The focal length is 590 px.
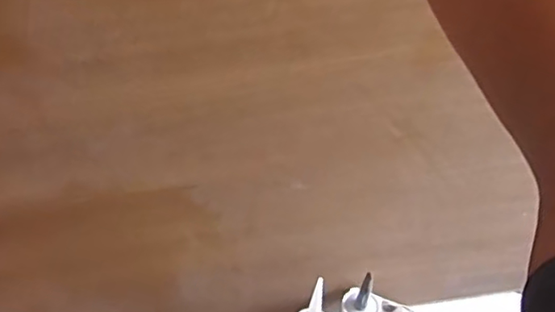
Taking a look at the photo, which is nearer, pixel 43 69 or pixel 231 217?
pixel 43 69

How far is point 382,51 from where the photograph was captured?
57.4cm

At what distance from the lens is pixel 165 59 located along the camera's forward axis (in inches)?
20.82

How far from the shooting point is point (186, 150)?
62.2 centimetres

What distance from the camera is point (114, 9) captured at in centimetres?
48.5

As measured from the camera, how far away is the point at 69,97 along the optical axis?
53.8 centimetres

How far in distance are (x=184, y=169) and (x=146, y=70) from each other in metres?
0.143

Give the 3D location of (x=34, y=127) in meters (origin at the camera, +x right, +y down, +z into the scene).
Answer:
(-0.239, -0.027, 0.557)

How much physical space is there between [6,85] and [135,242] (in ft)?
0.867

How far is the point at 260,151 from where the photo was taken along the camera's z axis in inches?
25.11

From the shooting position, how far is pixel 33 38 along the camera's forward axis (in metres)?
0.489

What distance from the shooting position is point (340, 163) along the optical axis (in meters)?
0.685

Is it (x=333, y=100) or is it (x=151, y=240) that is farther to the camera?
(x=151, y=240)

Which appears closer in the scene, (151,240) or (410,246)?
(151,240)

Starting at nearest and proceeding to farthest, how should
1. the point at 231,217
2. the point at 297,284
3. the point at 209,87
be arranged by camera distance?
the point at 209,87
the point at 231,217
the point at 297,284

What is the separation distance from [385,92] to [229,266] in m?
0.322

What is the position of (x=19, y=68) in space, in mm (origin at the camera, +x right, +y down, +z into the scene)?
(-230, -77, 509)

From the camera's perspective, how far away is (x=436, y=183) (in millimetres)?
737

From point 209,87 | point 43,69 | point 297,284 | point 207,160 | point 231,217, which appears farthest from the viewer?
point 297,284

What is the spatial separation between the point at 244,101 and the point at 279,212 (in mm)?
185

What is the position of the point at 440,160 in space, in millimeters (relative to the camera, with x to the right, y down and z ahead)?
(185, 7, 701)

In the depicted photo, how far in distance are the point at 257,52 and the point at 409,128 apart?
21.0 centimetres

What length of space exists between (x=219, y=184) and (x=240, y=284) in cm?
20.9
